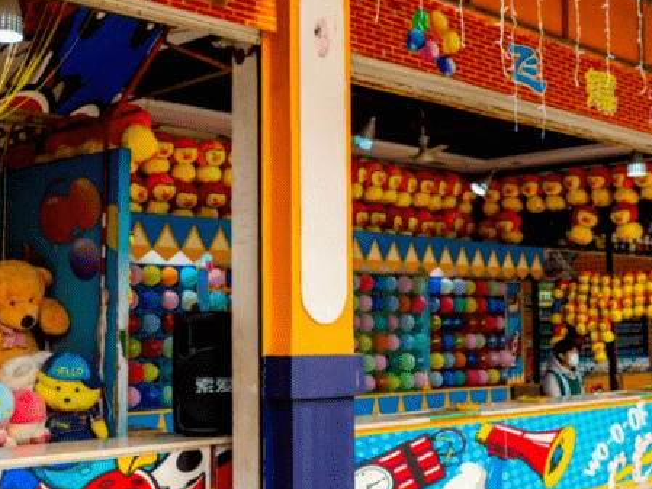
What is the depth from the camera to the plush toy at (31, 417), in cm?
631.6
